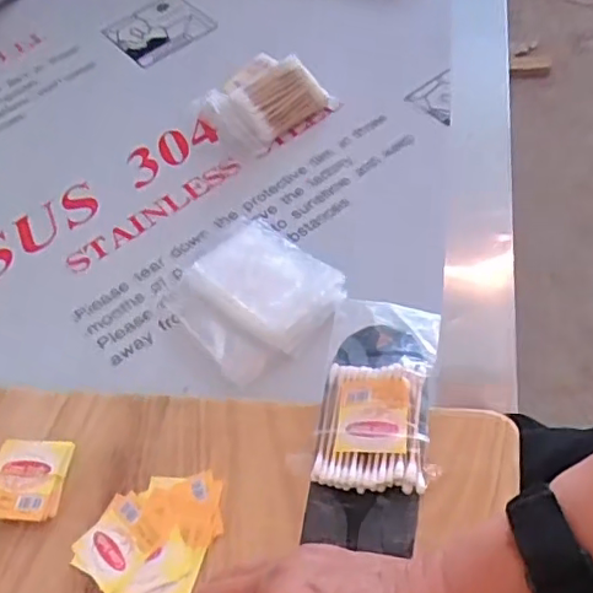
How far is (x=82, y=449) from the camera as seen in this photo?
16.24 inches

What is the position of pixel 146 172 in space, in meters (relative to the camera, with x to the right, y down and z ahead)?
(-0.130, -0.107, 0.634)

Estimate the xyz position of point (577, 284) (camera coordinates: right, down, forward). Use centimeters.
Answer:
(42.7, -1.8, 101.9)

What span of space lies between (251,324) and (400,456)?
0.173 metres

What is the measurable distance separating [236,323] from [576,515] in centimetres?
29.3

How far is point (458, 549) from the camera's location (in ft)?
0.962

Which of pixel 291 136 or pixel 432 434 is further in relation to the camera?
pixel 291 136

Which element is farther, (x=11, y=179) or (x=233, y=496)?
(x=11, y=179)

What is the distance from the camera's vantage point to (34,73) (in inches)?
29.12

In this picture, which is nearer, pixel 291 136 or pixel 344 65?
pixel 291 136

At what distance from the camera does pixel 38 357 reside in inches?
21.07

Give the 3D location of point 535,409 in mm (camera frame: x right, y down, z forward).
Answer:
(327, 154, 910)

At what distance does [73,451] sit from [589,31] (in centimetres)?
134.0

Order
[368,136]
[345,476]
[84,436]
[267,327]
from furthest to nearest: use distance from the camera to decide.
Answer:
[368,136]
[267,327]
[84,436]
[345,476]

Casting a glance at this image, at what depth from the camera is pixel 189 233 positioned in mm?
585

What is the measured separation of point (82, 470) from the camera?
15.93 inches

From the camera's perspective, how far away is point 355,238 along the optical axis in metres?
0.588

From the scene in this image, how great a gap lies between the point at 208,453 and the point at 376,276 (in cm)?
25.1

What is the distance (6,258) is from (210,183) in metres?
0.178

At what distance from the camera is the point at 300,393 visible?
1.628 ft

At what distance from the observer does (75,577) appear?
36.7cm

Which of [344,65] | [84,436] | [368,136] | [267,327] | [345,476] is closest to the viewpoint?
[345,476]

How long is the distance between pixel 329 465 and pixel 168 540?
9.4 cm
